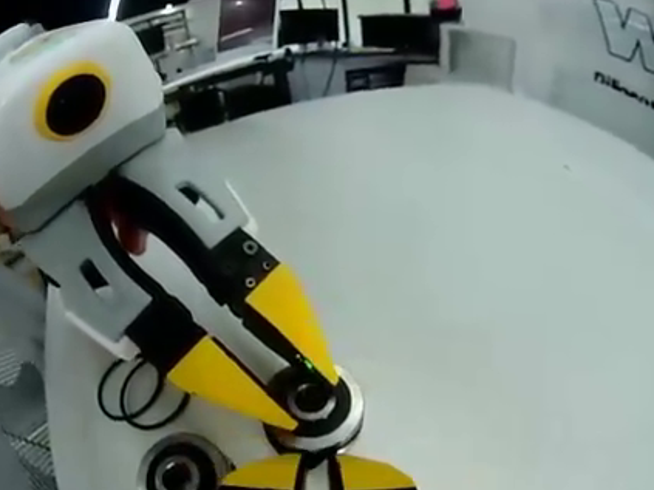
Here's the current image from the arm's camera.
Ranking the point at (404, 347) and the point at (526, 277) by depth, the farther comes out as the point at (526, 277).
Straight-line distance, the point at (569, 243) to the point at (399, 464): 23 cm.
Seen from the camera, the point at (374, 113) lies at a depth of 53 cm.
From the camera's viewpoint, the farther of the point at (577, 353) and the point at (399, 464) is the point at (577, 353).
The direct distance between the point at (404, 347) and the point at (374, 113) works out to 47 cm.
